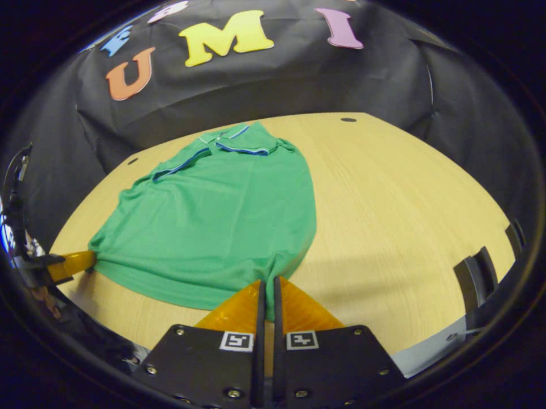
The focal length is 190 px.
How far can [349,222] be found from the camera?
0.194m

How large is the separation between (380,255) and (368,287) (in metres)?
0.040

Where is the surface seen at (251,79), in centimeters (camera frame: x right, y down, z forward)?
(-7.8, -53.5, 52.8)

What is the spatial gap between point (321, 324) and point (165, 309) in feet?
0.511

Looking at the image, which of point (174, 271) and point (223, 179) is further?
point (223, 179)

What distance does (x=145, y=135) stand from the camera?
0.642 metres

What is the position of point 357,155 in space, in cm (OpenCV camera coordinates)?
(16.0, -10.5, 31.0)

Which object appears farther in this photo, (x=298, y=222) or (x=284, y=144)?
(x=284, y=144)

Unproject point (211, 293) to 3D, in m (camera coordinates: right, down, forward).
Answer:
(-0.058, 0.097, 0.148)

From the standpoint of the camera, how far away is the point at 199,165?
0.358 metres

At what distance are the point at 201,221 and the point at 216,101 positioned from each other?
616mm

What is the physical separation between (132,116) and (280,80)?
26.77 inches

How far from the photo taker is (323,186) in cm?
25.2

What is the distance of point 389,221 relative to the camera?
183 millimetres

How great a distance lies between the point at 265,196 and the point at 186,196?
135 millimetres

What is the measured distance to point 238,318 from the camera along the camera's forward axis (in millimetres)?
85

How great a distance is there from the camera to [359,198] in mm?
221

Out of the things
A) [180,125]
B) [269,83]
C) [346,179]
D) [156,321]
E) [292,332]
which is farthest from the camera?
[180,125]

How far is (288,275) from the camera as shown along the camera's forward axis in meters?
0.155

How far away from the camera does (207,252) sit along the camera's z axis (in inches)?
7.45

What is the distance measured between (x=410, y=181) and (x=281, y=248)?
0.236m

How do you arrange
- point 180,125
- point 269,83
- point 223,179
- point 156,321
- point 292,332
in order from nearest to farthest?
1. point 292,332
2. point 156,321
3. point 223,179
4. point 269,83
5. point 180,125

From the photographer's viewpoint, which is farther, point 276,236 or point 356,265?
point 276,236
